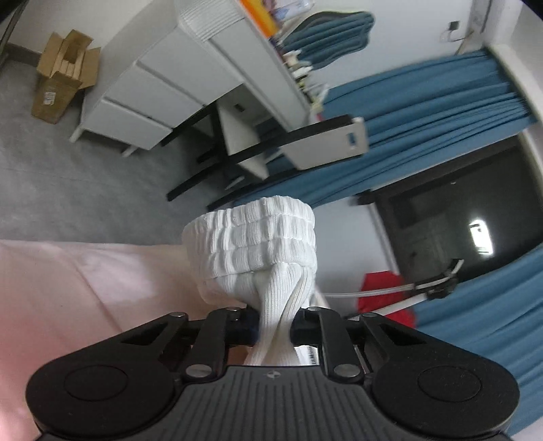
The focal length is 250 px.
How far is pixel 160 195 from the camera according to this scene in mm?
1111

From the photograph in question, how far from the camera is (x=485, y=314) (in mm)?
1350

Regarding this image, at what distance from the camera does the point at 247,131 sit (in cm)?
139.6

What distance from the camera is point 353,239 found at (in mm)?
1831

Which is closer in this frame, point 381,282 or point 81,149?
point 81,149

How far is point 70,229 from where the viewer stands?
2.046ft

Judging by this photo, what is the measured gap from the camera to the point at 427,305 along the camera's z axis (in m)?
1.54

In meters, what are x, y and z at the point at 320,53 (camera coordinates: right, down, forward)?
(0.276, -1.203, 1.369)

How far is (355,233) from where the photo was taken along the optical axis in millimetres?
1835

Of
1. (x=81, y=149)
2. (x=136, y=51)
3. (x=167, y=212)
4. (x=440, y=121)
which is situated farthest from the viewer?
(x=440, y=121)

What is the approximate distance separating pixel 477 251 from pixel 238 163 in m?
1.84

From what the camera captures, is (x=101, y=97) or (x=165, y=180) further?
(x=165, y=180)

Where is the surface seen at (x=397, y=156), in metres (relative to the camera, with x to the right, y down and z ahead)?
(0.838, -0.539, 1.588)

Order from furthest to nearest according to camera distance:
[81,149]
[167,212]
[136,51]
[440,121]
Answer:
[440,121], [167,212], [81,149], [136,51]

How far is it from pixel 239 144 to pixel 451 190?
162.9 cm

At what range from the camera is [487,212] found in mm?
1516

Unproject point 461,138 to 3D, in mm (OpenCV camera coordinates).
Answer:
(1428, -739, 1499)

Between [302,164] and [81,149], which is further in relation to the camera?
[302,164]

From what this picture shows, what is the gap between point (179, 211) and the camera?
120.9 centimetres

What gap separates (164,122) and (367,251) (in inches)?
61.02

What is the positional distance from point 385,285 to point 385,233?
0.50 meters

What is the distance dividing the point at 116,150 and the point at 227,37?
0.69 meters

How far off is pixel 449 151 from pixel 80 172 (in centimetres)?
223.8
